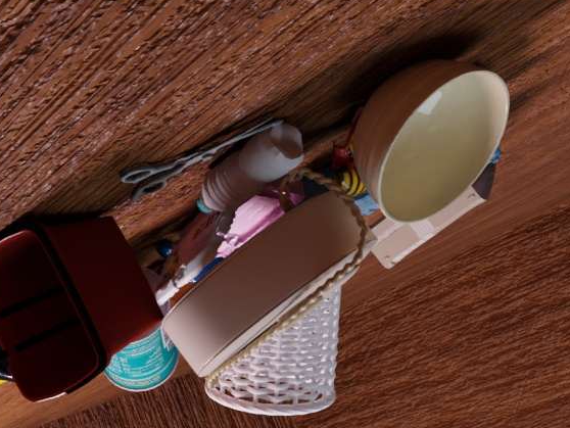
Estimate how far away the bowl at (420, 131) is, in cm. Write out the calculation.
Endpoints: (427, 61), (426, 218)
Physical size ≈ 13.7 cm
Size in the image = sqrt((427 - 426)^2 + (218 - 61)^2) = 157 px
Focal length ≈ 940 px
Depth = focal length * physical size / size in the image = 940 * 13.7 / 157 = 82.0 cm
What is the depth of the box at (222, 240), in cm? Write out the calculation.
Endpoints: (153, 285), (274, 184)
Physical size ≈ 16.6 cm
Size in the image = sqrt((274 - 153)^2 + (285 - 184)^2) = 158 px
Depth = focal length * physical size / size in the image = 940 * 16.6 / 158 = 98.8 cm
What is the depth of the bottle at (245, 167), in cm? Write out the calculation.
Endpoints: (199, 203), (300, 132)
Physical size ≈ 11.1 cm
Size in the image = sqrt((300 - 199)^2 + (203 - 132)^2) = 123 px
Depth = focal length * physical size / size in the image = 940 * 11.1 / 123 = 84.8 cm
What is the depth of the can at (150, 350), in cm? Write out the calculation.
Endpoints: (157, 274), (115, 386)
Physical size ≈ 14.2 cm
Size in the image = sqrt((157 - 115)^2 + (386 - 274)^2) = 120 px
Depth = focal length * physical size / size in the image = 940 * 14.2 / 120 = 111.2 cm
